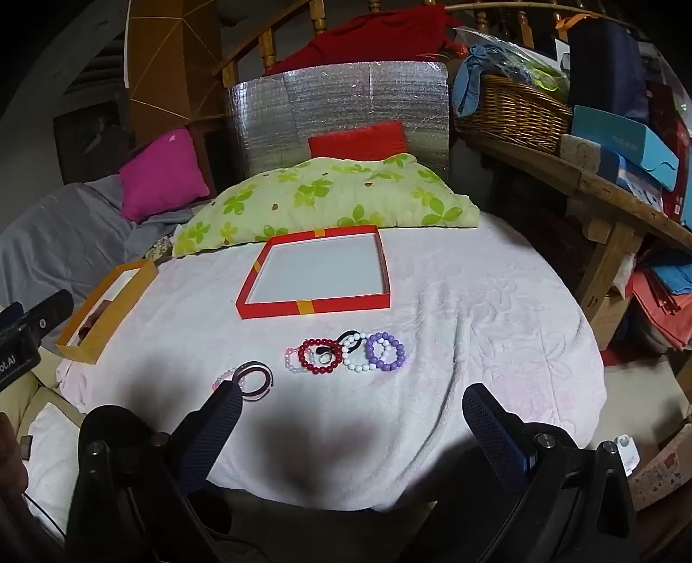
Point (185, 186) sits 80 centimetres from the camera.
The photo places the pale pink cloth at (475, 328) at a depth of 38 centimetres.
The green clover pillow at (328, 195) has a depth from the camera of 65 centimetres.
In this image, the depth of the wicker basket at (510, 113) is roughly 52 centimetres.
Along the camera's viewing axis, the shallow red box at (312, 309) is 43 centimetres out.
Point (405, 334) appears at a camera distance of 39 centimetres.
